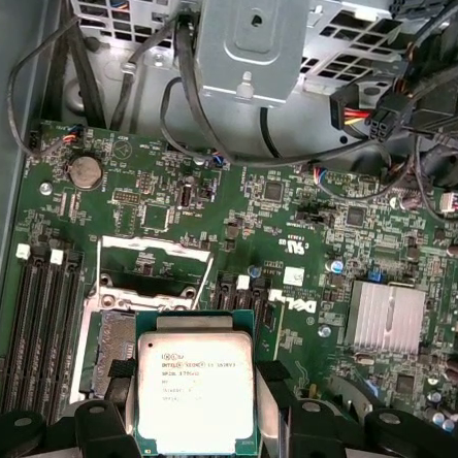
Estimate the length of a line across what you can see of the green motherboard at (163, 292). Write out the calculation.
True size ≈ 30.0 cm
Edges: (6, 271), (454, 331)
Size in the image = √((454 − 6)² + (331 − 271)²) = 452 px
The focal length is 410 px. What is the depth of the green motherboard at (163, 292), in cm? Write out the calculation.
Depth = focal length × true size ÷ size in the image = 410 × 30.0 ÷ 452 = 27.2 cm
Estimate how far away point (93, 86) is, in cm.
27.3
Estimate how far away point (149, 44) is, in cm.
25.9
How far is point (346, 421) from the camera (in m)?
0.10
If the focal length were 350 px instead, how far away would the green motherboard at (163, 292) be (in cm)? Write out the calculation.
Depth = focal length × true size ÷ size in the image = 350 × 30.0 ÷ 452 = 23.2 cm
